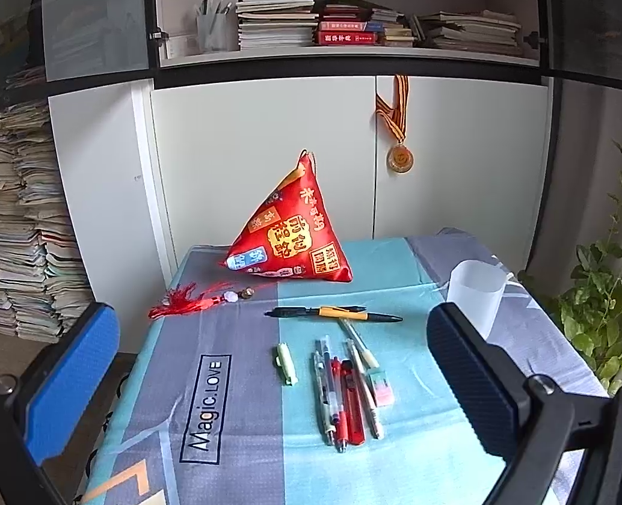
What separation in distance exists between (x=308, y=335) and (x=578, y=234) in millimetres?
873

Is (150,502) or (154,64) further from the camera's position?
(154,64)

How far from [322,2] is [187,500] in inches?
40.75

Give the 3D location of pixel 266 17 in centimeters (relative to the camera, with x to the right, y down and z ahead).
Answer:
(-9.6, -54.1, 72.7)

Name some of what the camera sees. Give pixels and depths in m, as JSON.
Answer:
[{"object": "frosted plastic cup", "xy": [475, 292], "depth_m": 0.409}, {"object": "red tassel", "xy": [189, 299], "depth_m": 0.545}, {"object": "black-and-yellow pen", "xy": [334, 314], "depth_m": 0.509}, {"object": "hanging medal", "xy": [400, 157], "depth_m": 0.846}, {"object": "red pyramid-shaped cushion", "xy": [292, 238], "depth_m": 0.549}, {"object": "cloth-covered table", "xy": [397, 487], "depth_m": 0.291}]

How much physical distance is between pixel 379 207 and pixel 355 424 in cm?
64.8

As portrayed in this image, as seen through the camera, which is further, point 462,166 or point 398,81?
point 462,166

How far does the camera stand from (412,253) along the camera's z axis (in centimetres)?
67.9

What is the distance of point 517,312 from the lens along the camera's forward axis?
0.502 metres

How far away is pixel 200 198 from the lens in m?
0.868

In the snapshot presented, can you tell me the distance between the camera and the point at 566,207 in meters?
0.910

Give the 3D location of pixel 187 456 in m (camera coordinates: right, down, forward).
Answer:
(-0.116, 0.209, 0.315)

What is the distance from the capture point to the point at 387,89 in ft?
2.558

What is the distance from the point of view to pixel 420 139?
84.4 cm

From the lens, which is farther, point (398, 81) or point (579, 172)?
point (579, 172)

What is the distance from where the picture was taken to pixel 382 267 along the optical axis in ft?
2.096

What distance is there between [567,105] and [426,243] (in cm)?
66.4

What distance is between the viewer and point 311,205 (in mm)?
562
